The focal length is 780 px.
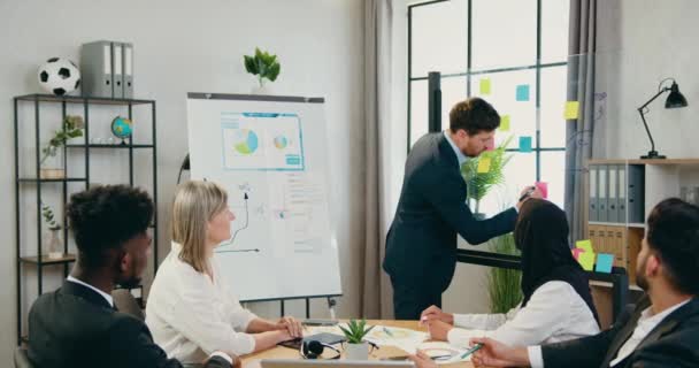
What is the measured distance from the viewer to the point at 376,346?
273 cm

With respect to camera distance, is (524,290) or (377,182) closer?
(524,290)

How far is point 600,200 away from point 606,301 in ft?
1.78

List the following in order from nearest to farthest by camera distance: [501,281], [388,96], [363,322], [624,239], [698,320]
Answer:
[698,320] < [363,322] < [624,239] < [501,281] < [388,96]

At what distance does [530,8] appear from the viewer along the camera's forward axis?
5.39 m

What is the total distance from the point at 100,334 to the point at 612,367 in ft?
4.45

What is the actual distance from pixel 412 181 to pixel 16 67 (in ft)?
7.83

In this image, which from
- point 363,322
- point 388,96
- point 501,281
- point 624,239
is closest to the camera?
point 363,322

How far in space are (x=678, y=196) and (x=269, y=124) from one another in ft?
7.89

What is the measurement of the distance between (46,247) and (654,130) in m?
3.47

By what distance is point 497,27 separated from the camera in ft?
18.4

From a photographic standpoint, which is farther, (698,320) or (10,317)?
(10,317)

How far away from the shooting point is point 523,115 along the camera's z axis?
4.39m

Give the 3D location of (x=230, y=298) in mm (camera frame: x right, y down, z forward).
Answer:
(-475, 456, 3131)

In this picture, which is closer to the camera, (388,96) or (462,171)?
(462,171)

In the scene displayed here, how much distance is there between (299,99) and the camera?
5.05 meters

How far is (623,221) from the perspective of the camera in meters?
4.14

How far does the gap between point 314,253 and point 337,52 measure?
6.09 feet

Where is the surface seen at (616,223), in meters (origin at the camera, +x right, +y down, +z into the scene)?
(1.42, 0.21, 4.17)

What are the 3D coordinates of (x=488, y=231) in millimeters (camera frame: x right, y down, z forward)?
(662, 228, 3750)

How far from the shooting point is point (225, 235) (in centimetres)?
292

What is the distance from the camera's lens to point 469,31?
5785mm

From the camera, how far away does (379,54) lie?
605cm
